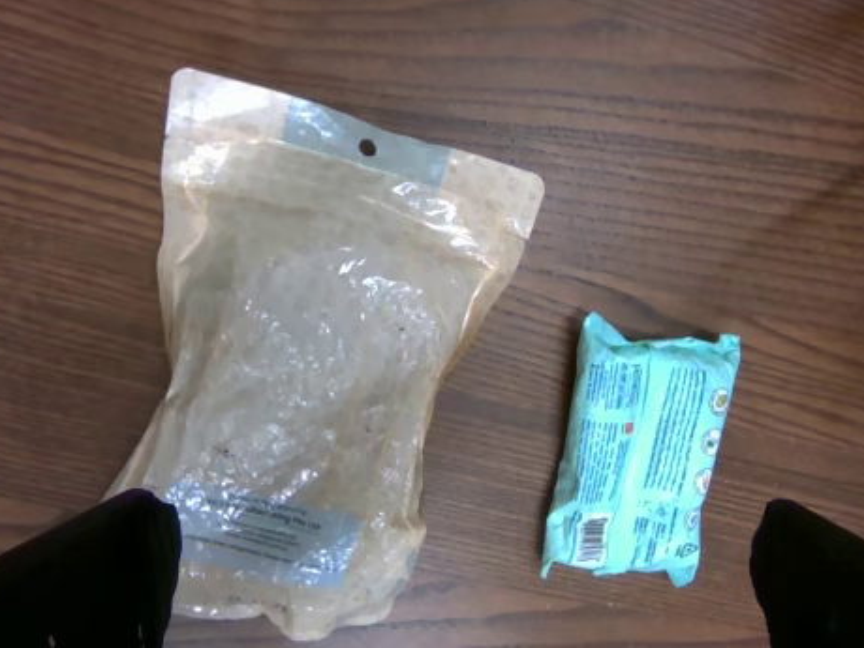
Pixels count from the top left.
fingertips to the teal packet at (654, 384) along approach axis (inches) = 6.4
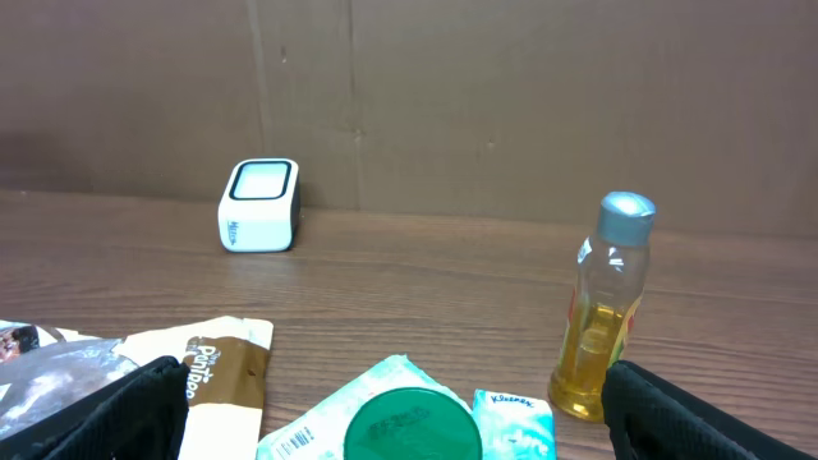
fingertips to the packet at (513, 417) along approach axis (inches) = 4.8
